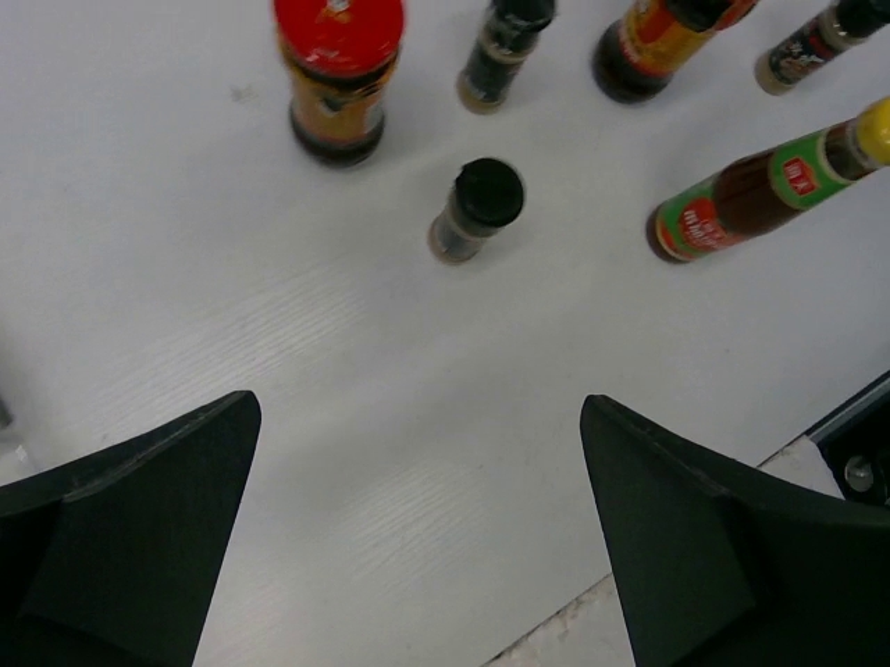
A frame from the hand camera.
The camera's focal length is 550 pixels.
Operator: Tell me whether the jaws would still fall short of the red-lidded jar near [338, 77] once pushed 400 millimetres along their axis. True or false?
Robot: false
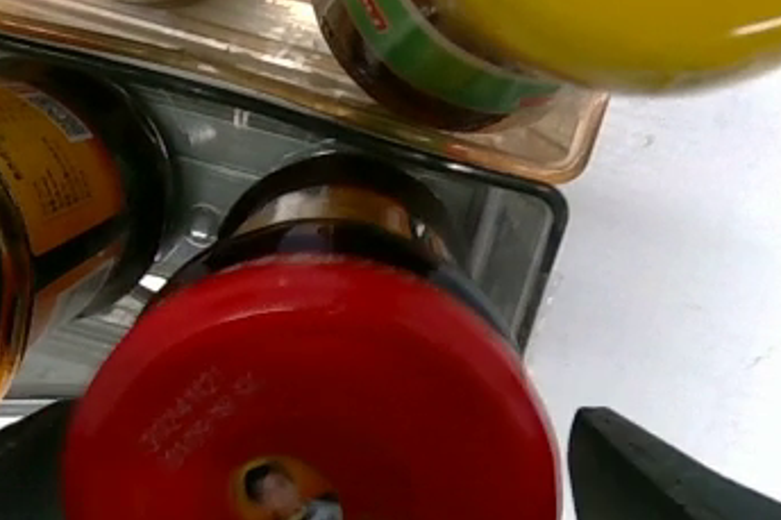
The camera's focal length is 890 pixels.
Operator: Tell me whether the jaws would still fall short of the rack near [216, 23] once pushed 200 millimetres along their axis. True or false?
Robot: false
